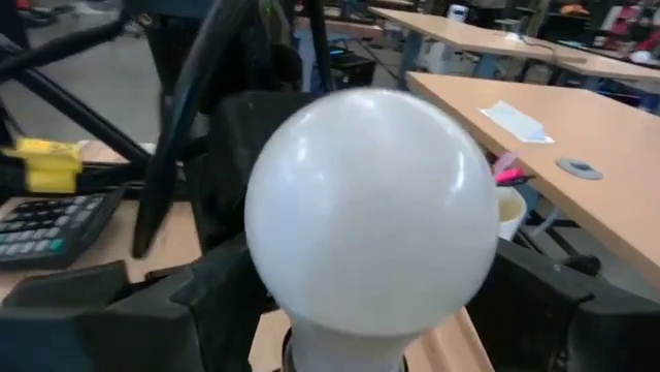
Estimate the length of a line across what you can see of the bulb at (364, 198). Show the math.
Real size ≈ 5.1 cm
Edges: (325, 98), (418, 334)
Size in pixels = √((418 - 325)² + (334 - 98)²) = 254 px
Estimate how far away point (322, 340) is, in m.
0.074
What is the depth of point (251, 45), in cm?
15.1
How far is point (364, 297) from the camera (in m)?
0.064
